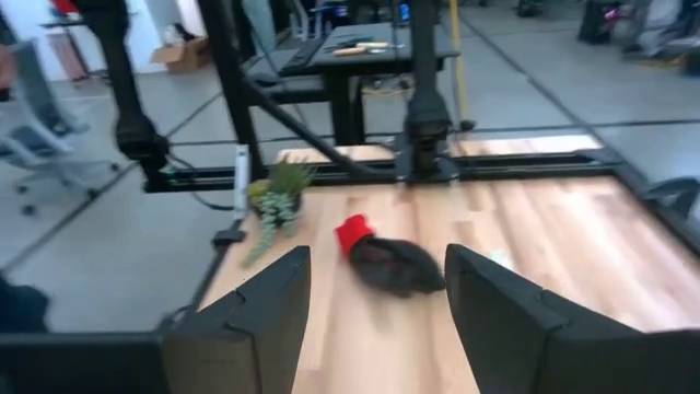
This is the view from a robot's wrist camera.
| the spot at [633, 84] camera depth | 337.8 centimeters. |
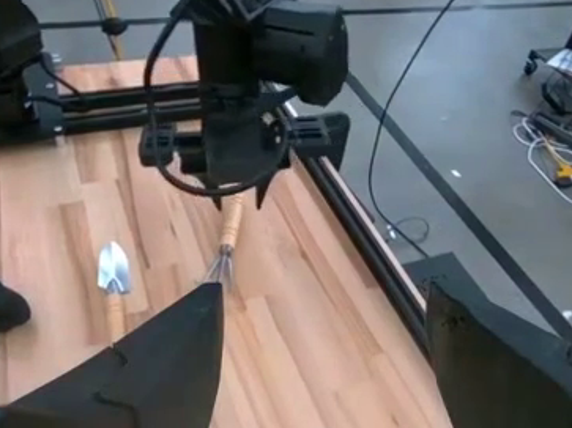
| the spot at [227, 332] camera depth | 51.6 centimeters. |
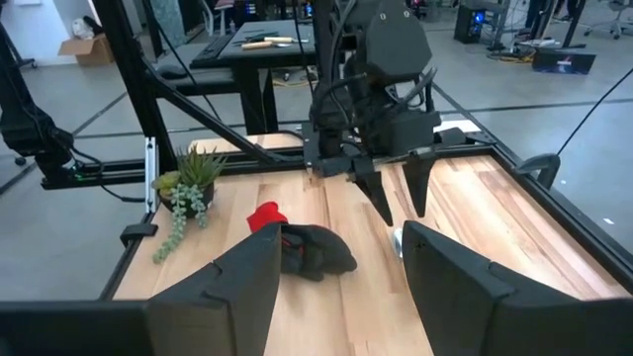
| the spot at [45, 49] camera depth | 478.3 centimeters. |
